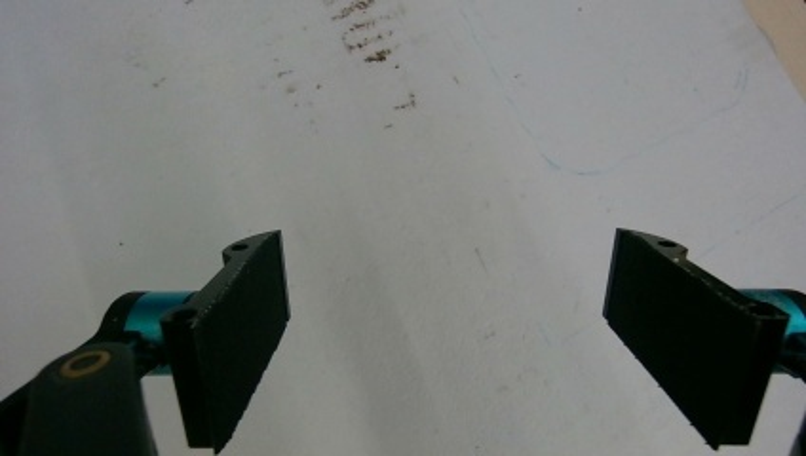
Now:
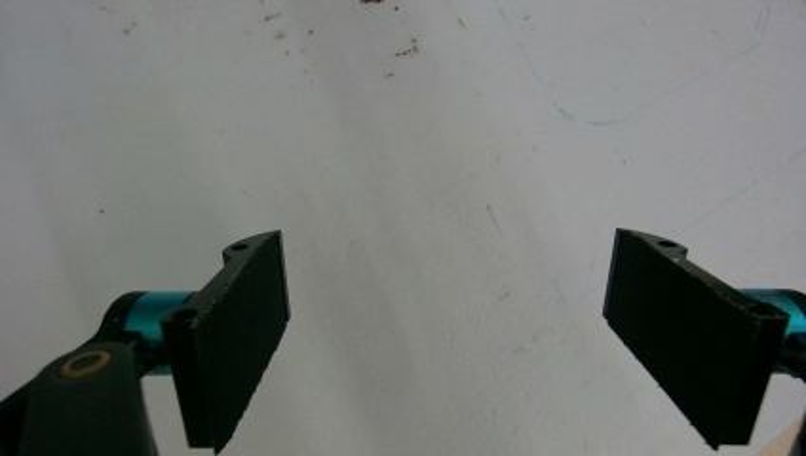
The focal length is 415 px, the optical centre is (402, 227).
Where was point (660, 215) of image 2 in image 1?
hidden
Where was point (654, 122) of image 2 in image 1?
[638, 173]
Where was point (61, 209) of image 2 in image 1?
[86, 241]
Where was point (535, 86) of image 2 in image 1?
[524, 138]
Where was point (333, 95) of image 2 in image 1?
[336, 144]
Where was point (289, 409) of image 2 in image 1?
[280, 437]
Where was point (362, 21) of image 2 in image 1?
[365, 78]
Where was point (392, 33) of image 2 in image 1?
[392, 88]
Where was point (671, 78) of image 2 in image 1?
[655, 133]
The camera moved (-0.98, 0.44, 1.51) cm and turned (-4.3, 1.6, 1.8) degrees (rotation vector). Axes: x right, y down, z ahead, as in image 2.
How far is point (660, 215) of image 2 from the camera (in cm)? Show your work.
In image 1: hidden, so can't triangulate
Estimated depth ≈ 23.1 cm
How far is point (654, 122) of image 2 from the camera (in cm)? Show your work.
In image 1: (638, 173)
Lens distortion: small
Corrected for the turn = (638, 173) rotated by (4.3, -1.6, -1.8) degrees = (624, 135)
Shift in x = 624 - 654 = -30 px
Pixels from centre = 624 - 402 = 222 px
Depth = (focal length × move right - pixels from centre × move ahead) / shift = (415 × (-0.98) - 222 × 1.51) / (-30) = (-406.7 - 335.22) / (-30) = -741.92 / (-30) = 24.7 cm
